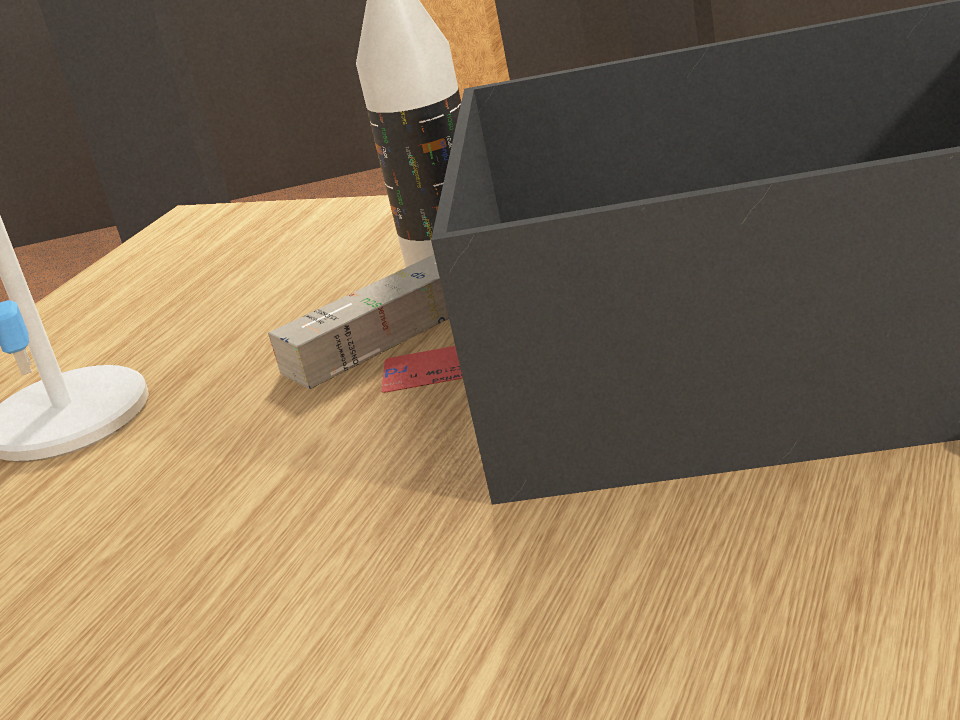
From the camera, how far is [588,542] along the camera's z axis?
696 millimetres

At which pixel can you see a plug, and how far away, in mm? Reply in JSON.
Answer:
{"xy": [14, 335], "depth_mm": 769}

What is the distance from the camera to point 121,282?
1220mm

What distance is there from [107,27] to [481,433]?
8.429ft

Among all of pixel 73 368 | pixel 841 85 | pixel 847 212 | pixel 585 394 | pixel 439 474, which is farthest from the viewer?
pixel 73 368

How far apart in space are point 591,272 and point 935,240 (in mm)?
179

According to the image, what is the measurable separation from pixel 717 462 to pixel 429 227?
0.395 metres

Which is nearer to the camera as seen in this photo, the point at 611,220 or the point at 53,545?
the point at 611,220

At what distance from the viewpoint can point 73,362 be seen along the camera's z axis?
41.98 inches

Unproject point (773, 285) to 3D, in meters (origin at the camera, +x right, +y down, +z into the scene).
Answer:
(0.156, -0.040, 0.675)

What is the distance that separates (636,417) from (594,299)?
0.077 m

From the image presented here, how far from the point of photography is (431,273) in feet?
3.243

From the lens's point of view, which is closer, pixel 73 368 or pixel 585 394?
pixel 585 394

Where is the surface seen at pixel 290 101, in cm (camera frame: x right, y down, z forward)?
(-63.8, -87.1, 427.3)

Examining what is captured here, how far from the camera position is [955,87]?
2.998ft

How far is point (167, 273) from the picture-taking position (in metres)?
1.217

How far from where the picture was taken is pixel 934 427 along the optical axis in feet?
2.330

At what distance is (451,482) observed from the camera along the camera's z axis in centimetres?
77.9
